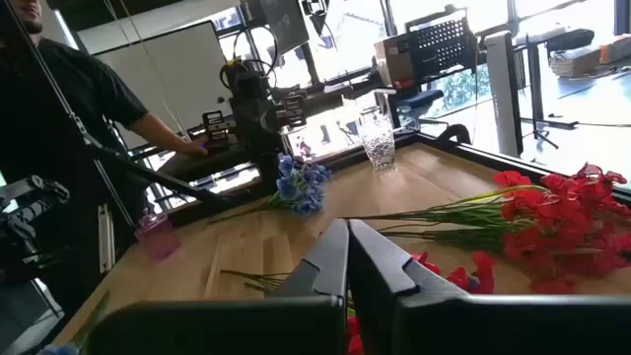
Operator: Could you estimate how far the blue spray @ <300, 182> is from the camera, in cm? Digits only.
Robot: 57.1
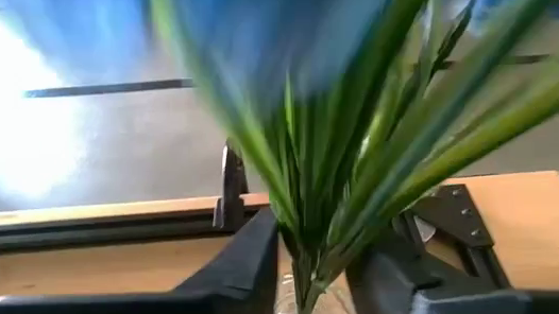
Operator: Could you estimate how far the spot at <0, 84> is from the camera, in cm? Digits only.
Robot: 185.4
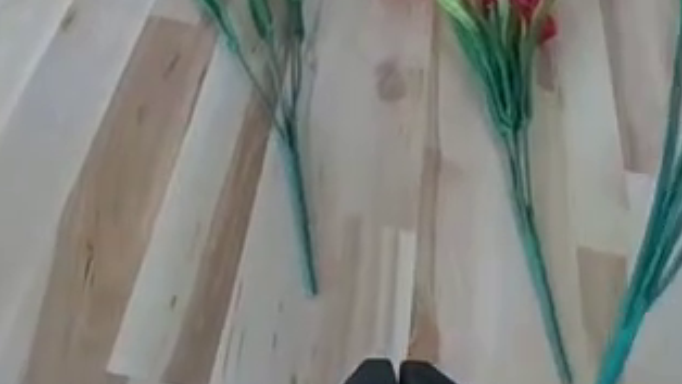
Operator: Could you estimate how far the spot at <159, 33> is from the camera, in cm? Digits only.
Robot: 42.8
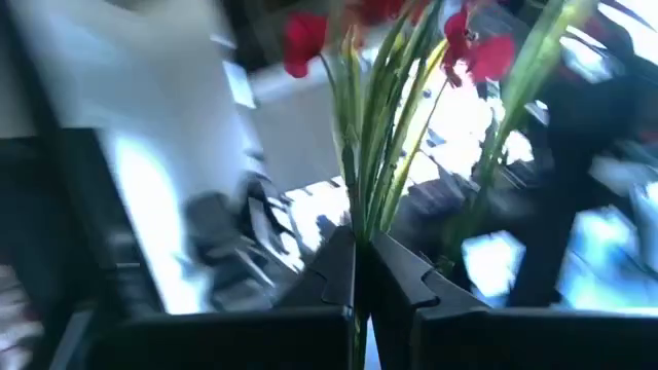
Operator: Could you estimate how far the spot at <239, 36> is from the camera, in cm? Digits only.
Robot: 303.7
